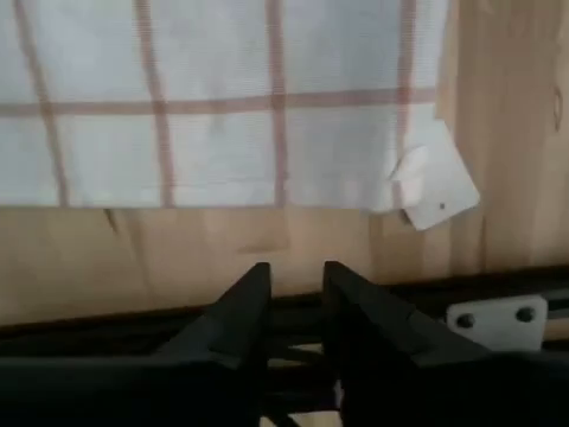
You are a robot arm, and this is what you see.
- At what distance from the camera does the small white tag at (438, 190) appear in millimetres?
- Roughly 202 millimetres.
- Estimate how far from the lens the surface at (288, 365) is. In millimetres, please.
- Roughly 230 millimetres.
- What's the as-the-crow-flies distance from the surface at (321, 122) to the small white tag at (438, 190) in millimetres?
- Roughly 70 millimetres.
